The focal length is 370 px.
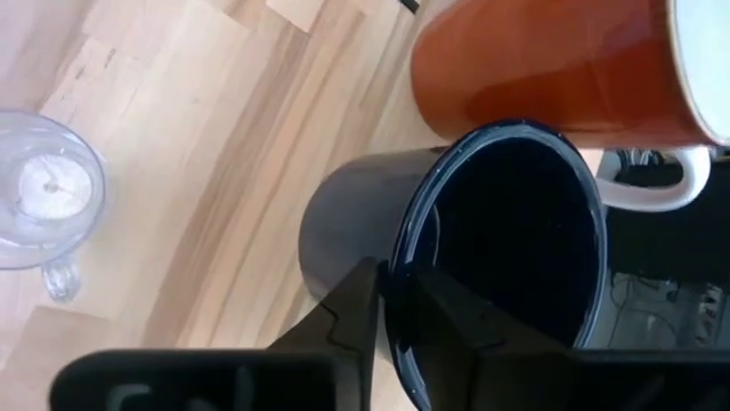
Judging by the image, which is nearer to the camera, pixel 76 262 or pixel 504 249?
pixel 504 249

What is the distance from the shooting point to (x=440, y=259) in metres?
0.179

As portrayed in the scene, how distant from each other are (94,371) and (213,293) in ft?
0.963

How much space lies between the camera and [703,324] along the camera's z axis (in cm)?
208.0

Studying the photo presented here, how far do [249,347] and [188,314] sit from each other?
6.3 centimetres

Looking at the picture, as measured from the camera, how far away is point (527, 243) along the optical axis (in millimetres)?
154

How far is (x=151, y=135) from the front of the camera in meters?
0.270

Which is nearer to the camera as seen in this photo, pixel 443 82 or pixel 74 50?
pixel 443 82

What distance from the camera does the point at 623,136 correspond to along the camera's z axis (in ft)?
0.439

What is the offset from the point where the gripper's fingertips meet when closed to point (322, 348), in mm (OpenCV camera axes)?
(-17, 4, -51)

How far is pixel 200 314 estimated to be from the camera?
0.990 feet

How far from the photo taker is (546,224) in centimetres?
14.7

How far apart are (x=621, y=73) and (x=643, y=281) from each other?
9.108 feet

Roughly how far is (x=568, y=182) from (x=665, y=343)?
2.777m

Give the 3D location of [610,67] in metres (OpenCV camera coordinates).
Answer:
(0.078, -0.044, 0.116)

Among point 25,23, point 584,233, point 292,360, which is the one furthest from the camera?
point 25,23

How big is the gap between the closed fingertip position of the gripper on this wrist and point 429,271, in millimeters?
15

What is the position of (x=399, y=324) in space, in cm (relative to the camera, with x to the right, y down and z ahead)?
(0.9, 3.1, 9.9)

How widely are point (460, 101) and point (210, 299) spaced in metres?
0.250

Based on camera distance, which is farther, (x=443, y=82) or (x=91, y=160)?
(x=91, y=160)

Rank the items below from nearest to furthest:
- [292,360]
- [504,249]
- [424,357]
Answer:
[292,360] < [424,357] < [504,249]

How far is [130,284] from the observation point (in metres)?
0.274

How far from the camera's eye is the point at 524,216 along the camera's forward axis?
0.498ft

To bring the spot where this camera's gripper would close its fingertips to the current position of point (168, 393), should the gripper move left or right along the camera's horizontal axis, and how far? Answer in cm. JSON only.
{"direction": "left", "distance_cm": 3.0}

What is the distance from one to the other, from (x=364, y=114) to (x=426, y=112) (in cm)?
16.4

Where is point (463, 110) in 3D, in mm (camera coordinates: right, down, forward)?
(47, -47, 178)

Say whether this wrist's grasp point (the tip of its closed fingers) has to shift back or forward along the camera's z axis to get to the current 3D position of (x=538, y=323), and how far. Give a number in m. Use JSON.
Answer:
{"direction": "forward", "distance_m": 0.040}
